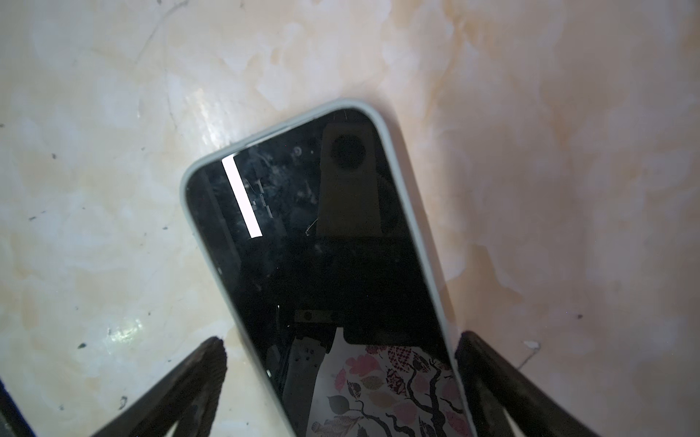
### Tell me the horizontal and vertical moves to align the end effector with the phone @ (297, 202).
13 millimeters to the left, then 51 millimeters up

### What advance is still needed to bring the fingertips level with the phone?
15 millimeters

